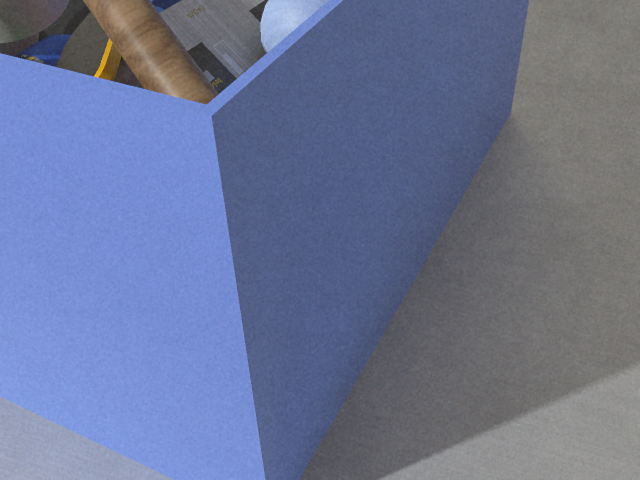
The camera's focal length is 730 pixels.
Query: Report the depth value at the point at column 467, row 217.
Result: Around 504 mm.
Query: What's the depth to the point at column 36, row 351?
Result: Around 341 mm.
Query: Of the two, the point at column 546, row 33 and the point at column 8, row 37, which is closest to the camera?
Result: The point at column 8, row 37.
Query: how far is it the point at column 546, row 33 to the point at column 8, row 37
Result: Around 486 mm.
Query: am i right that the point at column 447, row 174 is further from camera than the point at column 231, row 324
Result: Yes.
